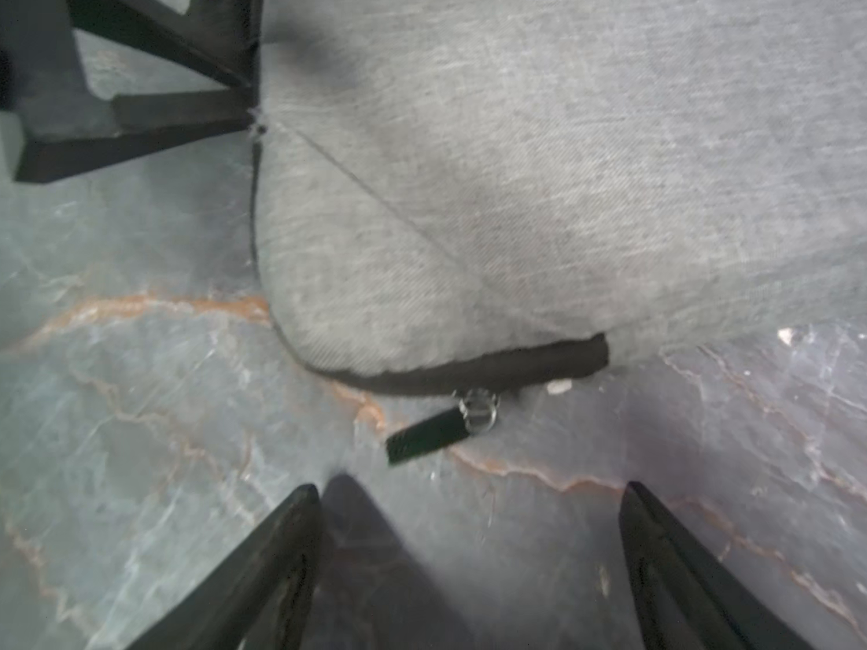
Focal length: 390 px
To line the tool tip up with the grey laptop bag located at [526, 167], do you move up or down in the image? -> Up
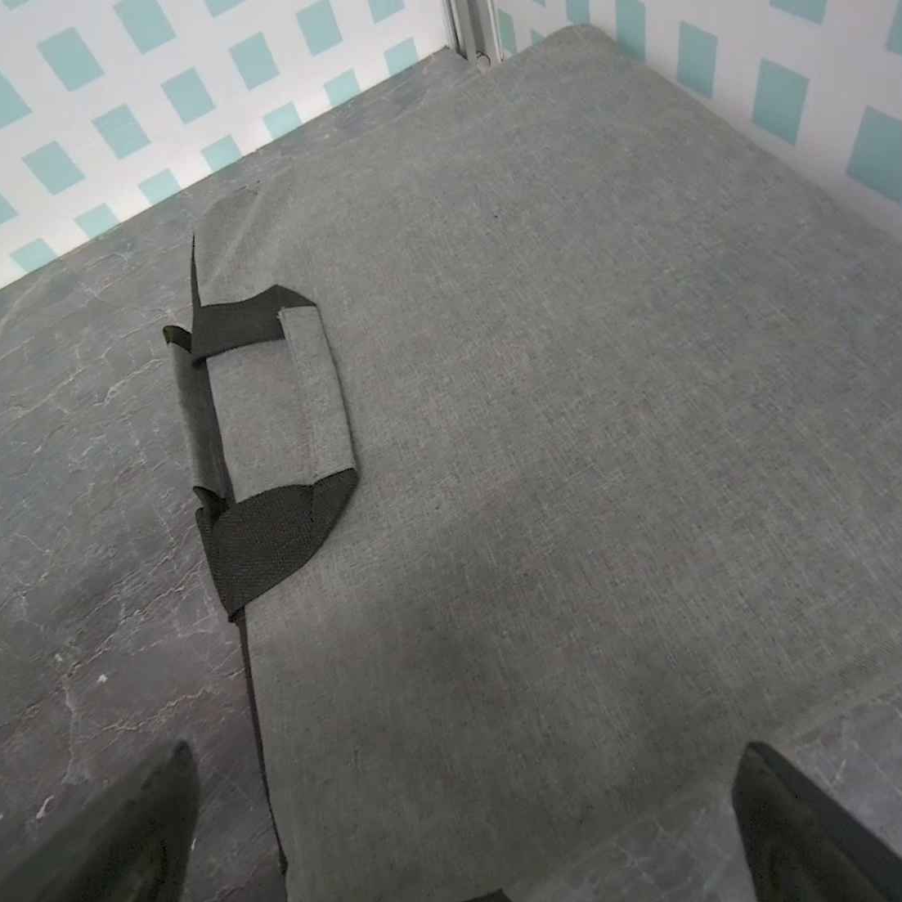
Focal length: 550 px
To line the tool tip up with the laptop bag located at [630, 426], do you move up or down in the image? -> Up
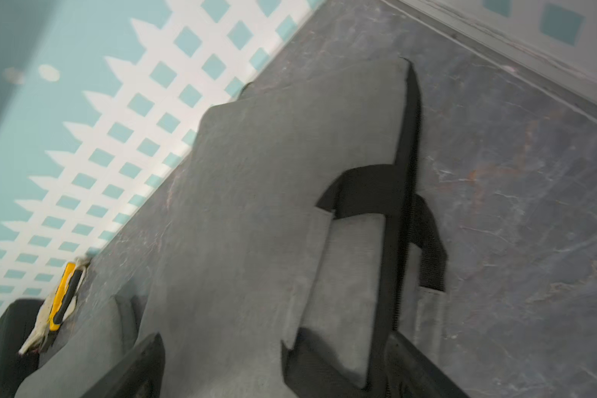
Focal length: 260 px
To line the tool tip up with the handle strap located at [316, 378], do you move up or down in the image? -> Down
